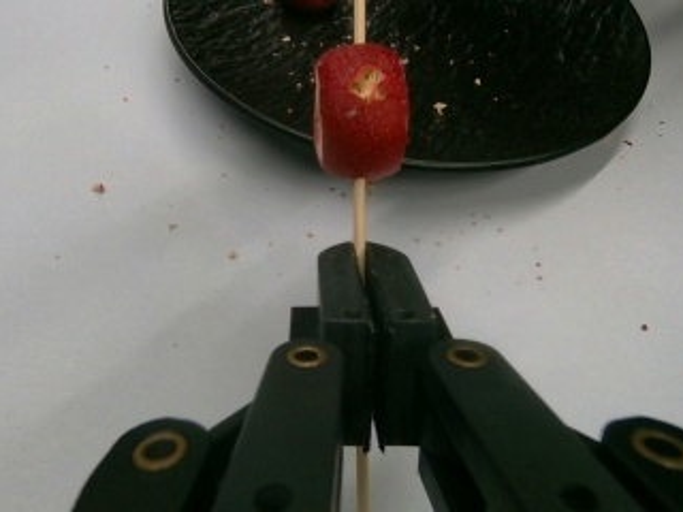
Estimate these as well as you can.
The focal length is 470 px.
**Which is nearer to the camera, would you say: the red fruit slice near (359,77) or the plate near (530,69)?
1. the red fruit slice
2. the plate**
1

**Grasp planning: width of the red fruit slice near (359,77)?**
0.7 inches

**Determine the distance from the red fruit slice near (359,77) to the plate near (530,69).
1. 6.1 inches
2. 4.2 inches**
1

